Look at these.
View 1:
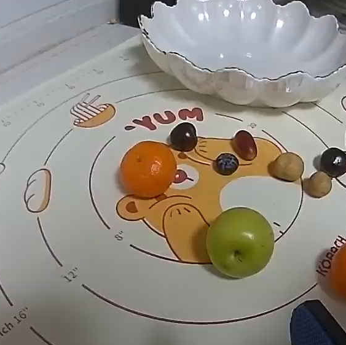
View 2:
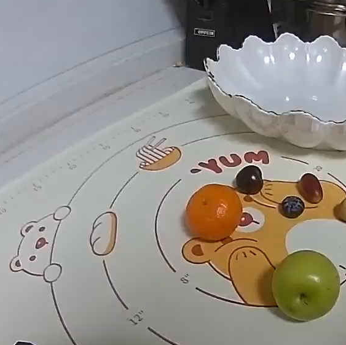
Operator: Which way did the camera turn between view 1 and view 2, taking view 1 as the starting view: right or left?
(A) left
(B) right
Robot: A
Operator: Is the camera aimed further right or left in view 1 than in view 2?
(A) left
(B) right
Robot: B
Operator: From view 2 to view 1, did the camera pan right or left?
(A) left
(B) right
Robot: B
